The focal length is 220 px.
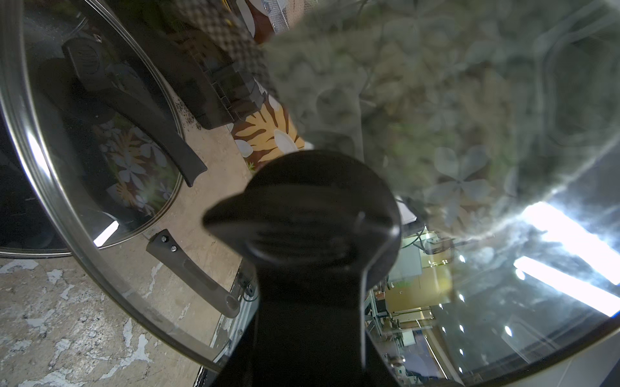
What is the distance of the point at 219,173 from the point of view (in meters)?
0.61

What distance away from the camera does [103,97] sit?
21.9 cm

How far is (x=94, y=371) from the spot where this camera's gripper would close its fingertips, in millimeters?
352

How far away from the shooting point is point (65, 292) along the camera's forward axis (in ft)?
0.85

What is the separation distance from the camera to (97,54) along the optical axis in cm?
21.9

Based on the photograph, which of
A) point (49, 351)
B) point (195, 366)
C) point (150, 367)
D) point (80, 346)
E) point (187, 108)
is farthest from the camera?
point (187, 108)

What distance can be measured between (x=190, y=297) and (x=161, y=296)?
61mm

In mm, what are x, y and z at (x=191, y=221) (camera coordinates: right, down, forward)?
(-251, 62, 467)

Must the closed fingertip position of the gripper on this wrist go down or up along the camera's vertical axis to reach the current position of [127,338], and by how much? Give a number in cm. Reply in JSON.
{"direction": "down", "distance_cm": 14.7}

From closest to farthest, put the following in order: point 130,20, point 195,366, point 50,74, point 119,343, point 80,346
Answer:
point 50,74
point 80,346
point 119,343
point 195,366
point 130,20

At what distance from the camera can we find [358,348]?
0.220 feet

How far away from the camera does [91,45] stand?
0.21 m

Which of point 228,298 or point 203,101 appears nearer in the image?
point 228,298

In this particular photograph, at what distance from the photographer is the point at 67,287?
262 millimetres

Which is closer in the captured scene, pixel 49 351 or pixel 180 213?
pixel 49 351

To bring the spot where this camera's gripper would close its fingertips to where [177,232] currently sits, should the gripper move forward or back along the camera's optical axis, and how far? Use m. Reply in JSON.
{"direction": "forward", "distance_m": 0.331}

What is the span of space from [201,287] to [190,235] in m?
0.17

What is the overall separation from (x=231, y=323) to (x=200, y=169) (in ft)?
1.27

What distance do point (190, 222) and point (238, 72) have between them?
32.4 cm

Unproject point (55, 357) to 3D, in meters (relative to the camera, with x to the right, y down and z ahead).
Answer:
(-0.280, 0.174, 0.240)

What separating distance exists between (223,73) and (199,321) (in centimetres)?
48.7

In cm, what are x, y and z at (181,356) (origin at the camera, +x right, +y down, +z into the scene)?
(-21.8, 26.9, 37.5)

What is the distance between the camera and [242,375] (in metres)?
0.06

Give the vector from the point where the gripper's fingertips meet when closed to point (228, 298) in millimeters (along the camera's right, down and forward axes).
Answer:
(-126, 111, 250)

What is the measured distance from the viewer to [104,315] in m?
0.29

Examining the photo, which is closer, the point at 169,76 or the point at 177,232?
the point at 177,232

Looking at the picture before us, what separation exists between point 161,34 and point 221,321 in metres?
0.57
